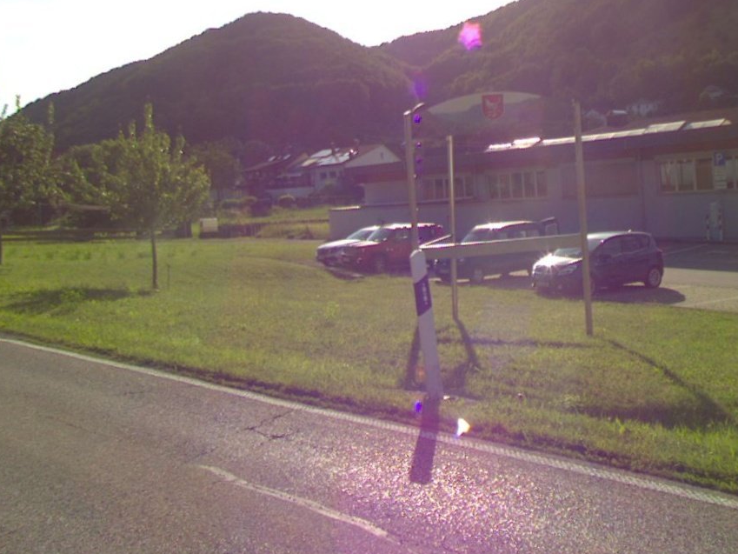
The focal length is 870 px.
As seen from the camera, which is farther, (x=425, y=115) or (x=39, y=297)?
(x=39, y=297)

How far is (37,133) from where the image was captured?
28831 millimetres

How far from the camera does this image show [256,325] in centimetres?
1324

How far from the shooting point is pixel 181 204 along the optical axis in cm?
2193

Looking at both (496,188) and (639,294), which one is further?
(496,188)

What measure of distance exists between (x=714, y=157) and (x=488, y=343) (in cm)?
2874

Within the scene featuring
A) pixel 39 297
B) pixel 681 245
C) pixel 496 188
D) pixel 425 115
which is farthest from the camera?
pixel 496 188

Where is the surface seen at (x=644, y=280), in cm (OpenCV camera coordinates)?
(778, 8, 2415)

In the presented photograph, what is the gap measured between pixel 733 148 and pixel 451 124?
2696 cm

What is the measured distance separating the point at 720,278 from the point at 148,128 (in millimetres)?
17601

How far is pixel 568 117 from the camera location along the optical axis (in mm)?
12873

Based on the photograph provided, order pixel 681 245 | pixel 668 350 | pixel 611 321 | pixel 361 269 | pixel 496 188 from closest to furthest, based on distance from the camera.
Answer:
pixel 668 350 → pixel 611 321 → pixel 361 269 → pixel 681 245 → pixel 496 188

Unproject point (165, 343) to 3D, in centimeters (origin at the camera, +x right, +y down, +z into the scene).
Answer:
(-244, 75, 1072)

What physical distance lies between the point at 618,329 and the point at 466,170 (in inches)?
1411

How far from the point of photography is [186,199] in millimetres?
22397

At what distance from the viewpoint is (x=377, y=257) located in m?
31.7

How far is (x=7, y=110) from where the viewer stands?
2985cm

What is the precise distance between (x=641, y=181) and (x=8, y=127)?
1056 inches

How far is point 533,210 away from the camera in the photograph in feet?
151

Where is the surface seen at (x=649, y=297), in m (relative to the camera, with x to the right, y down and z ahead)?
(7.54, 0.51, 23.03)

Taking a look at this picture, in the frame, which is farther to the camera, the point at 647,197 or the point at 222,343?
the point at 647,197

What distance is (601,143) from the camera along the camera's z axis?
132ft

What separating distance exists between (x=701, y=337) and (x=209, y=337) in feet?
25.7
